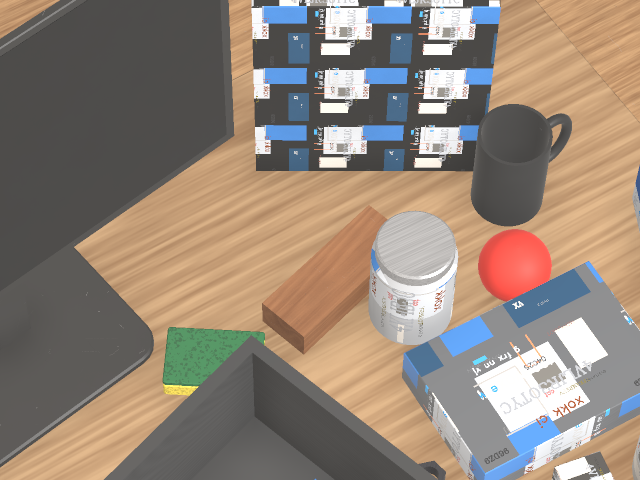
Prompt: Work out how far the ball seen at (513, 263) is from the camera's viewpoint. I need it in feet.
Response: It's about 6.8 ft away.

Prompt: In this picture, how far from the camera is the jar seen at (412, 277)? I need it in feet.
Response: Close to 6.5 ft.

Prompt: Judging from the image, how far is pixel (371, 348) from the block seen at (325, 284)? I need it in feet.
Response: It's about 0.2 ft.

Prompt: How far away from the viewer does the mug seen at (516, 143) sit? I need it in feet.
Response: Estimated at 7.1 ft.

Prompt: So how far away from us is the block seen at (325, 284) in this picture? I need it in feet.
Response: It's roughly 6.8 ft from the lens.

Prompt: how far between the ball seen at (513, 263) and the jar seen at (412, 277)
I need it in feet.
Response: Just about 0.4 ft.

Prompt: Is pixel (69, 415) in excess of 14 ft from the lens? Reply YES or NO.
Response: NO.

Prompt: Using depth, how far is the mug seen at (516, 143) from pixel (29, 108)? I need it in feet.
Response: roughly 1.8 ft

